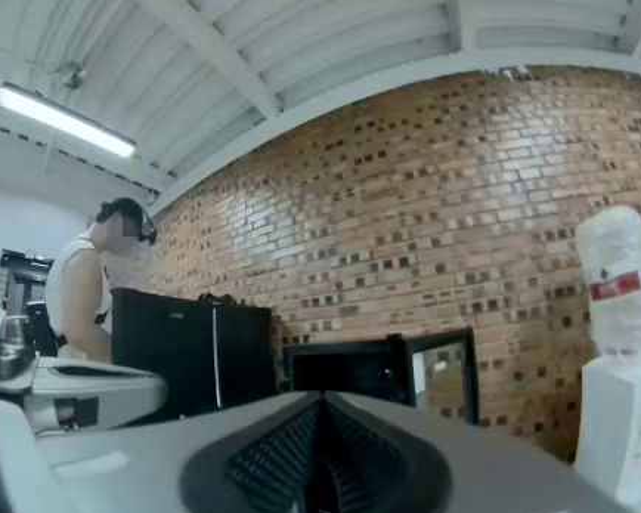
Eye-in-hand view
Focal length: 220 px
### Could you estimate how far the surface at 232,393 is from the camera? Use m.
0.803 m

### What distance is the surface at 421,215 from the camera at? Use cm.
95.9 cm

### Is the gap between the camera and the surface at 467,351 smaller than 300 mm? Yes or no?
No

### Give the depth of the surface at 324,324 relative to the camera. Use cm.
102.5 cm

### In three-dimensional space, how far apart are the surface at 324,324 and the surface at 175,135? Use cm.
226.2 cm

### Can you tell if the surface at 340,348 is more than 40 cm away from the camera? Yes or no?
Yes

